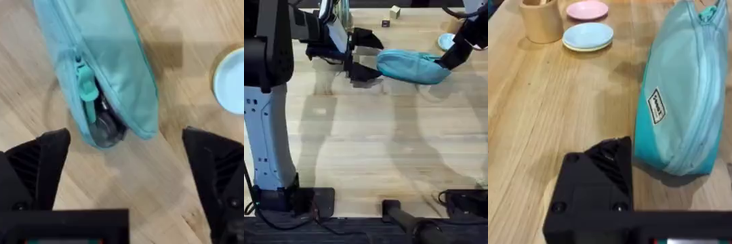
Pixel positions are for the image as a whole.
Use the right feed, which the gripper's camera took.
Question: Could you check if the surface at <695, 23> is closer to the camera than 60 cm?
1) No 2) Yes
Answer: 2)

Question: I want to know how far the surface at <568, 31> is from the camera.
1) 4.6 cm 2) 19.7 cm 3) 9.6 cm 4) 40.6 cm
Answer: 4)

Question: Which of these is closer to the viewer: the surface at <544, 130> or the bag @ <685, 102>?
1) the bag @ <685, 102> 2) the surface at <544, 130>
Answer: 1)

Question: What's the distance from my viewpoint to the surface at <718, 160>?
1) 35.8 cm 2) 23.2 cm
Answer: 2)

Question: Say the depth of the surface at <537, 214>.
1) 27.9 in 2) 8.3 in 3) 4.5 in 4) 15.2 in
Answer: 2)

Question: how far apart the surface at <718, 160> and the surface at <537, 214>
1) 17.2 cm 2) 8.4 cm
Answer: 1)

